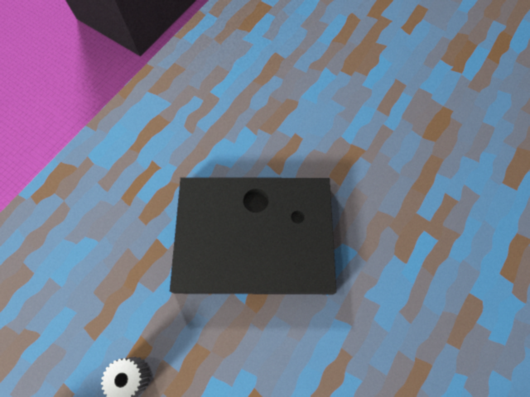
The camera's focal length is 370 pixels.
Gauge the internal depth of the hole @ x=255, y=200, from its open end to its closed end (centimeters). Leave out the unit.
1.0
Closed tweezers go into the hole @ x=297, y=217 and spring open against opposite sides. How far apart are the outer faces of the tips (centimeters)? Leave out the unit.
1.0
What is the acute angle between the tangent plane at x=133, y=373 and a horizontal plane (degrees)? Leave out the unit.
0
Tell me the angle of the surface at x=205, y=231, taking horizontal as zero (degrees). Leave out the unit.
0
